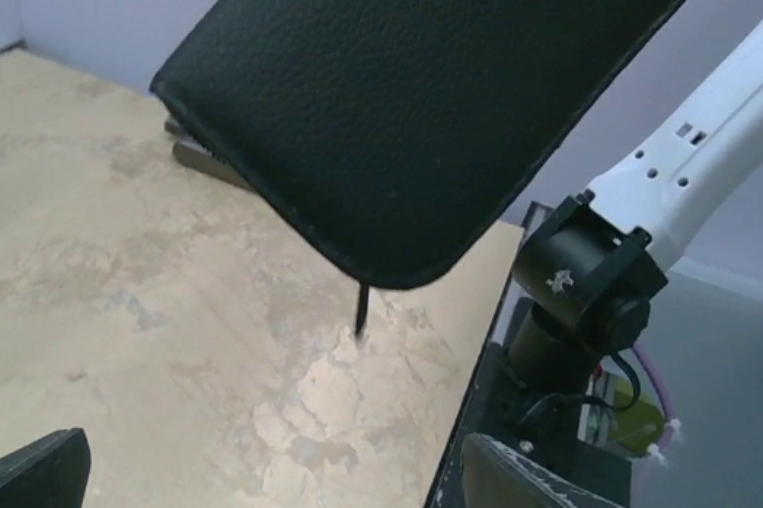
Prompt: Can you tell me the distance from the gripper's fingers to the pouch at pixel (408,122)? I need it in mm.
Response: 84 mm

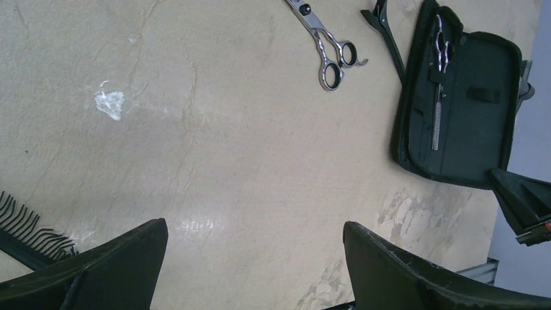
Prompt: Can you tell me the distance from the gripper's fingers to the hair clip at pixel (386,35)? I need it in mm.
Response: 288 mm

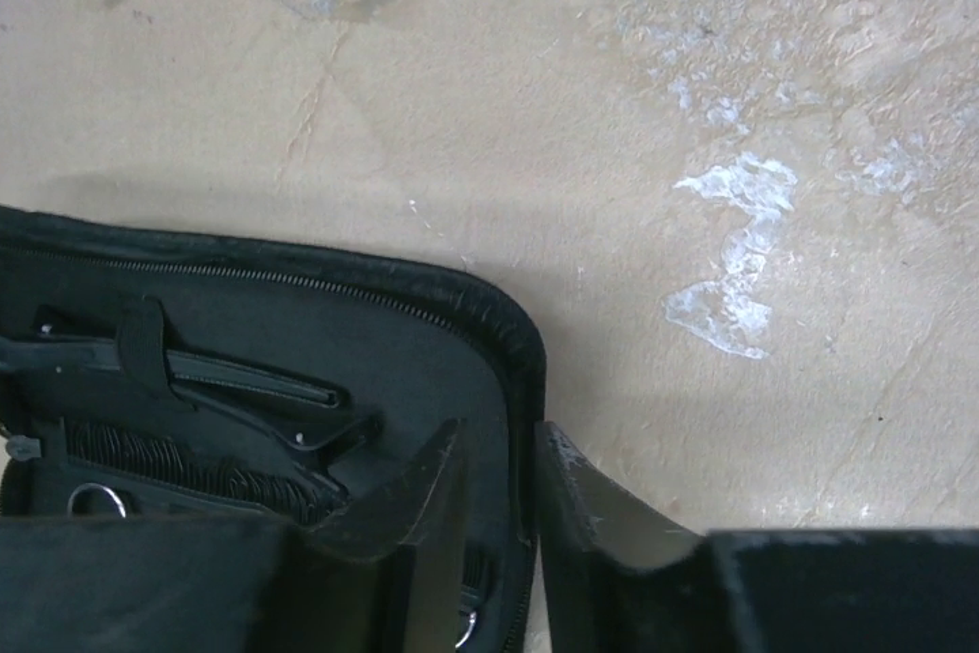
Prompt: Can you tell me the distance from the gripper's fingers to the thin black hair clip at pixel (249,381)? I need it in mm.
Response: 87 mm

